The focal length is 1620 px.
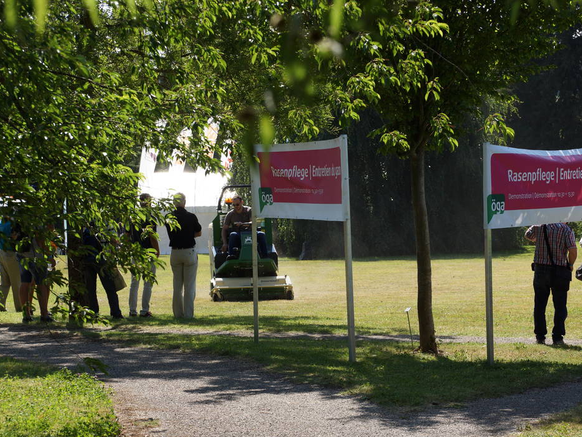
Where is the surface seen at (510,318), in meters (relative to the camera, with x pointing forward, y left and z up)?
(27.27, -3.70, -1.67)

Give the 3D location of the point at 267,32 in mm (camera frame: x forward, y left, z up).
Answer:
(11557, 167, 1325)

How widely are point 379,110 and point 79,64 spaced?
36.8 ft

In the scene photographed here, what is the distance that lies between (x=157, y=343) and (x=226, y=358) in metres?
2.30

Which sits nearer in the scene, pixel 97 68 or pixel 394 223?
pixel 97 68

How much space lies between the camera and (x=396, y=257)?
74585mm

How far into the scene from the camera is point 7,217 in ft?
31.0

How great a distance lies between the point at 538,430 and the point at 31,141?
4.13 meters

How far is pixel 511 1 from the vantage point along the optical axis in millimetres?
3945

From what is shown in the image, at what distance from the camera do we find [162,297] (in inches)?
1460

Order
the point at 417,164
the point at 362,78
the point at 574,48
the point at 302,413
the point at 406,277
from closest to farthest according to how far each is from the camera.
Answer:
the point at 302,413, the point at 362,78, the point at 417,164, the point at 406,277, the point at 574,48

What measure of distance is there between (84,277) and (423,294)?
6.57 metres

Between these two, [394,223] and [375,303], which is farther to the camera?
[394,223]

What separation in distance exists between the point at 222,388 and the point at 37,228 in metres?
5.17

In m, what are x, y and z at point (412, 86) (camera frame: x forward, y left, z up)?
(17.65, -1.32, 1.43)

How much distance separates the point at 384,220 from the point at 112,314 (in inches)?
2047

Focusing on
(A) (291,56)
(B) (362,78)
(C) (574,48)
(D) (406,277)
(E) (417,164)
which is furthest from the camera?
(C) (574,48)

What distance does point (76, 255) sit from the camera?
10.2 metres

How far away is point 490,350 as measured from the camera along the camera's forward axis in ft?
53.5

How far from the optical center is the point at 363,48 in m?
6.46

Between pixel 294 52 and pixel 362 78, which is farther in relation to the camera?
pixel 362 78

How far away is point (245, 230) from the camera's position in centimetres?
3579

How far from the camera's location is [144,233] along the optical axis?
11.9 meters
